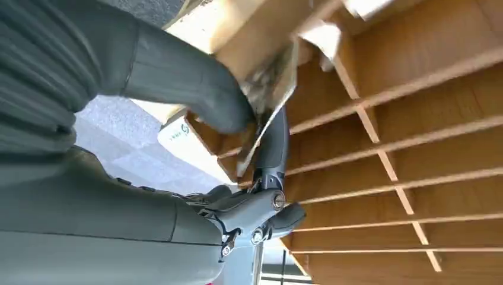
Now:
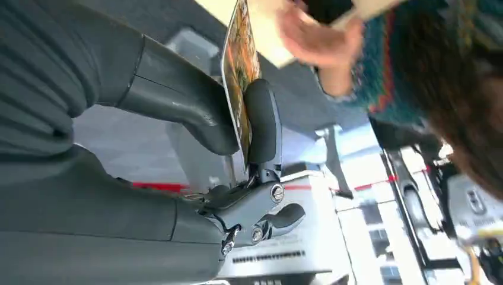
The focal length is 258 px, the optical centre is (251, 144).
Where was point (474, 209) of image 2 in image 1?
out of view
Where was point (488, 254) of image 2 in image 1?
out of view
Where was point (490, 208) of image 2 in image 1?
out of view
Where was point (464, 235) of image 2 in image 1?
out of view
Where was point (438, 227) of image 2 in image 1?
out of view
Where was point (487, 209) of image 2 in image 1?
out of view
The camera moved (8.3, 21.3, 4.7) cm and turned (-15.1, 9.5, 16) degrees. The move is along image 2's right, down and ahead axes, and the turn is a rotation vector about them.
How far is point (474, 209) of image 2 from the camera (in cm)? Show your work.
Match in image 1: out of view, so can't triangulate
Depth by eye ~ 140.1 cm
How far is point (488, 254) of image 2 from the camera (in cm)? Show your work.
Match in image 1: out of view, so can't triangulate
Depth by eye ~ 145.3 cm
